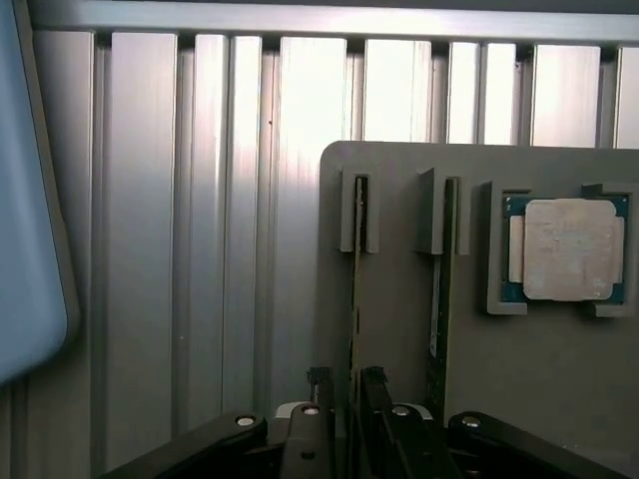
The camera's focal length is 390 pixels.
Prompt: the depth at the grey holder at (400, 330)? A rough figure will do.
Response: 7 inches

Prompt: Report the depth value at the square silver-topped processor at (570, 250). A rough figure will do.
Response: 6 inches

Prompt: Tell me how far it is between the square silver-topped processor at (570, 250) and the grey holder at (400, 330). A rough figure will do.
Response: 3 inches

Prompt: dist the spot at pixel (182, 228) to the spot at pixel (222, 343)? A rough figure will do.
Response: 2 inches

Prompt: Let me know the depth of the spot at pixel (78, 463). A rough figure will do.
Response: 7 inches

Prompt: Need depth of the spot at pixel (182, 228) from the camera. A rough figure will do.
Response: 7 inches

